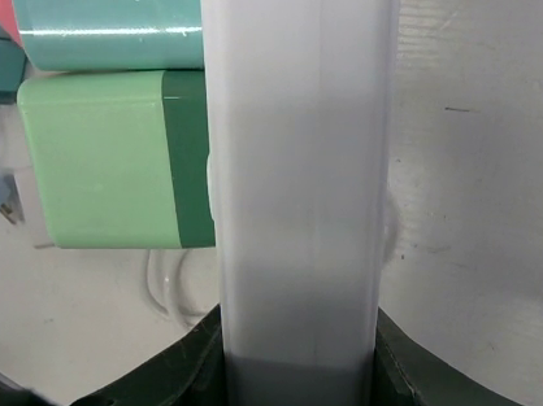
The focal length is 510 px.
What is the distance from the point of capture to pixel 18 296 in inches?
16.92

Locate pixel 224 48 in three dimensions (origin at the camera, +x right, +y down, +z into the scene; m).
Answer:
(-0.007, -0.023, 0.080)

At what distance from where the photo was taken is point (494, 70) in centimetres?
18.9

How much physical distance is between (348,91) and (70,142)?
0.064 m

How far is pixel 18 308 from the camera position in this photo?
0.434 meters

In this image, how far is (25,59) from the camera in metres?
0.365

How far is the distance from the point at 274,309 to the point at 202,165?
3.6cm

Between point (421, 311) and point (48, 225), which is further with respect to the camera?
point (421, 311)

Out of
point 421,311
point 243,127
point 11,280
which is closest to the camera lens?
point 243,127

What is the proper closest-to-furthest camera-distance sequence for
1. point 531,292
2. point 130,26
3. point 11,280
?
point 130,26 → point 531,292 → point 11,280

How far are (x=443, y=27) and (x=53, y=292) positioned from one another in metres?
0.335

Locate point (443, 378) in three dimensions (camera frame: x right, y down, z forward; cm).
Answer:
(2.9, 2.9, 8.1)

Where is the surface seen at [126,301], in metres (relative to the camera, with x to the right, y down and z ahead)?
(-0.097, 0.066, 0.344)

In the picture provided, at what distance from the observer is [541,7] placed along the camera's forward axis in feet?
0.582

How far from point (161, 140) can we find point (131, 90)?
1.2 cm

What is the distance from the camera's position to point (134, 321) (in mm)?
343

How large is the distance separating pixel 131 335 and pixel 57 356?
104mm

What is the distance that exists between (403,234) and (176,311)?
160 millimetres

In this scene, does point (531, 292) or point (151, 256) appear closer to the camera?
point (531, 292)

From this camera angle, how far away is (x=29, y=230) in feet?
1.313

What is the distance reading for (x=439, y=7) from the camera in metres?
0.198

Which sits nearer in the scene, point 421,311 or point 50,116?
point 50,116

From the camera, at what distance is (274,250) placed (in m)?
0.090
